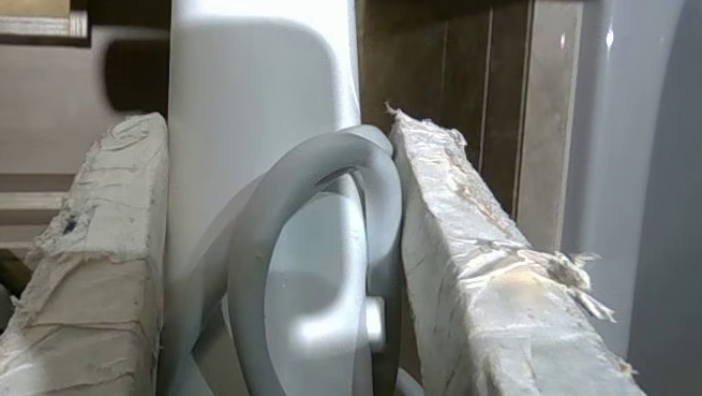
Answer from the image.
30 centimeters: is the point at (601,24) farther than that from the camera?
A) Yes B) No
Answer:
A
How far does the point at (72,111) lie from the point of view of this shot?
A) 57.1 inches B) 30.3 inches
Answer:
B
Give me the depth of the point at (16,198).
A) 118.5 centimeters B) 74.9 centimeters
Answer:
B
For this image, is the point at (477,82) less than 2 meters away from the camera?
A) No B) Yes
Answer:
B
